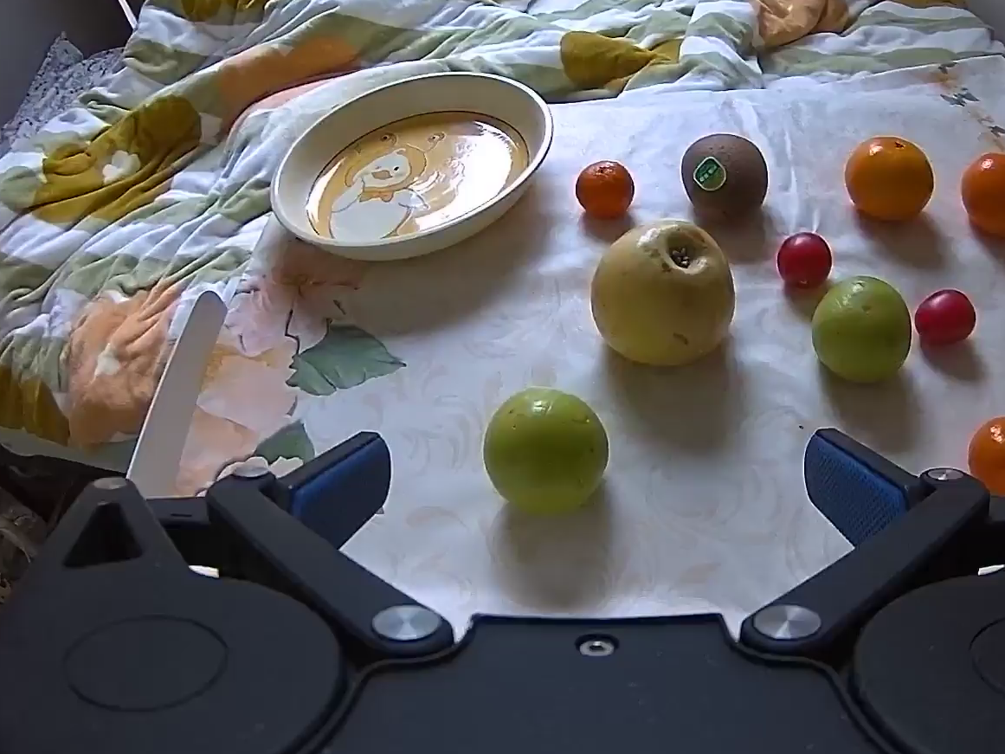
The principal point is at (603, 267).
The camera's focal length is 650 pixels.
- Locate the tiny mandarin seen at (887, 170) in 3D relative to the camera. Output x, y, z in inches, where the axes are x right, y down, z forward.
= (6.8, -2.8, 13.9)
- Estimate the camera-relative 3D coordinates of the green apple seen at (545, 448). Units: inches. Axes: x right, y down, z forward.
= (-0.8, 2.4, 9.6)
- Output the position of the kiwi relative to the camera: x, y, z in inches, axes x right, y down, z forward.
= (2.9, -2.8, 14.3)
